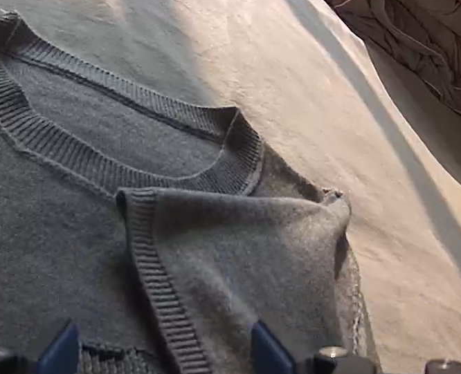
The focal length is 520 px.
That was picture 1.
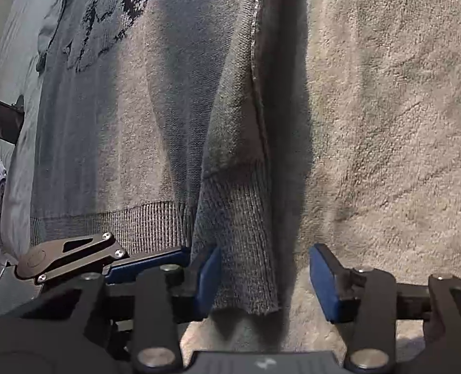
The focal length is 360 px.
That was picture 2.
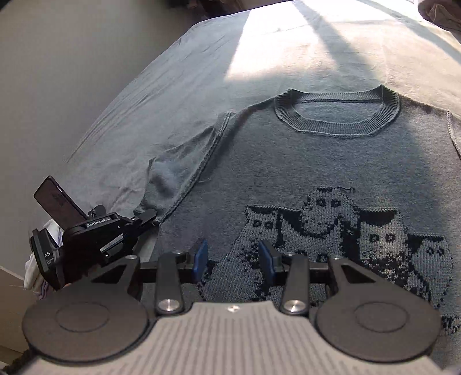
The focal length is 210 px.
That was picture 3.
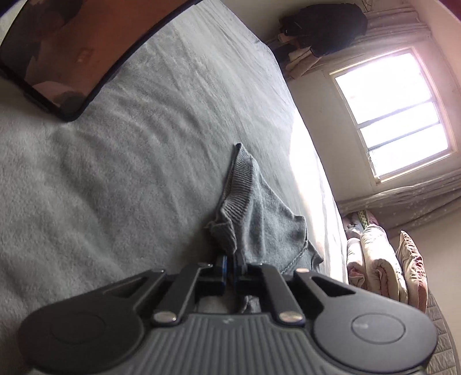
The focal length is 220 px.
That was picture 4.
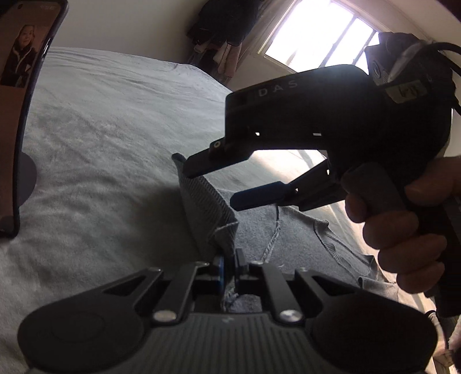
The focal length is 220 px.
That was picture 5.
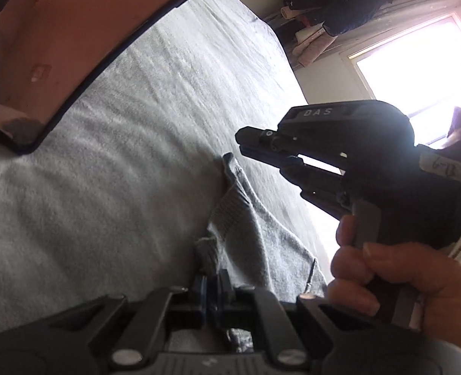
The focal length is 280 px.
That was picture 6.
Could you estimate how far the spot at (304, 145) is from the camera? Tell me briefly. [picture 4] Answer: Somewhere near 32.3 inches.
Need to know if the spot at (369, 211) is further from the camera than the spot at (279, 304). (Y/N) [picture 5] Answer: Y.
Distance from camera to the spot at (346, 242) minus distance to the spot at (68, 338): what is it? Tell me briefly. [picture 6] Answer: Just about 4.1 inches.
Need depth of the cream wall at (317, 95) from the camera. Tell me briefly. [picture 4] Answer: About 80.3 inches.
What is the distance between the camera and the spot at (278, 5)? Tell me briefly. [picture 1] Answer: It's about 25.6 inches away.
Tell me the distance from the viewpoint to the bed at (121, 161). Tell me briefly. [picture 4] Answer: About 4.2 inches from the camera.
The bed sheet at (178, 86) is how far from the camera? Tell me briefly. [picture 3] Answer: Somewhere near 22.8 inches.
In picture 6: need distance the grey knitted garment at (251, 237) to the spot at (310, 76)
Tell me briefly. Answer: Just about 96.6 inches.
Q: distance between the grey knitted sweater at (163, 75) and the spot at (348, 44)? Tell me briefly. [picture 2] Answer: It comes to 5.7 inches.
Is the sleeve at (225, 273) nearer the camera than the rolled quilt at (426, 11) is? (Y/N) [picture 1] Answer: Y.
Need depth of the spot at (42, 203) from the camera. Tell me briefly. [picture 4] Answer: Depth: 2.5 inches.
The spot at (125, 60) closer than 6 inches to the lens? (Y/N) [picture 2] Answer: N.
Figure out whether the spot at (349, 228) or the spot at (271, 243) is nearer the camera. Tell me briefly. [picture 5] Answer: The spot at (271, 243) sits closer.
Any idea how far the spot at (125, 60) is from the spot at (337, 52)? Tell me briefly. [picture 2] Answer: That's roughly 8.3 inches.
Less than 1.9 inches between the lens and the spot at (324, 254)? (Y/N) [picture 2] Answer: N.
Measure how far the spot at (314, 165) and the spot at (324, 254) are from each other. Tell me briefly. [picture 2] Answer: About 2.3 inches.
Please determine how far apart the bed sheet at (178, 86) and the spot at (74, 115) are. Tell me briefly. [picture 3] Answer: Somewhere around 46.0 inches.
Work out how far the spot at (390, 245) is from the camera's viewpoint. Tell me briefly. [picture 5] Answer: Somewhere near 3.9 inches.
